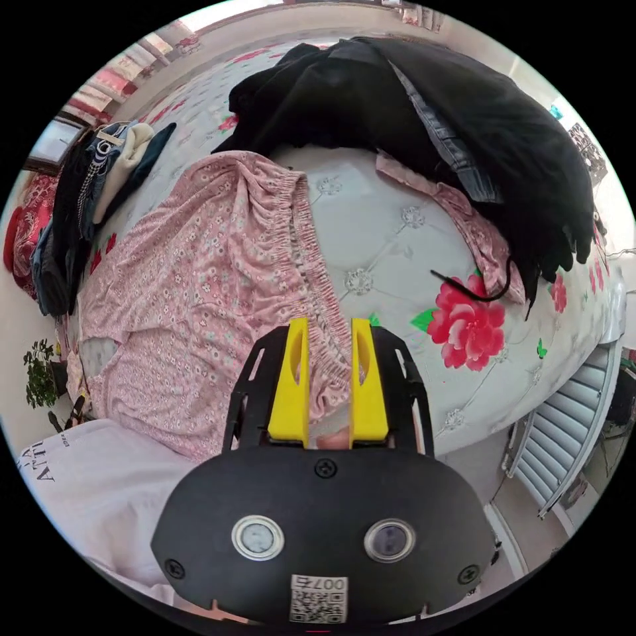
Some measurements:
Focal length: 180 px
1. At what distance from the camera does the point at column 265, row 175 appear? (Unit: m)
It's about 0.298 meters away.
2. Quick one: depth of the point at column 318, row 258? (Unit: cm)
Somewhere near 31.2 centimeters.
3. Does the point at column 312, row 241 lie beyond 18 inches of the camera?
nope
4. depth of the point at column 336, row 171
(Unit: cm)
That's 30.7 centimeters.
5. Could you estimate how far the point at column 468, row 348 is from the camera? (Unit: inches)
11.3 inches from the camera.
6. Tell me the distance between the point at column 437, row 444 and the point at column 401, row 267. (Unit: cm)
Just about 36.9 centimeters.
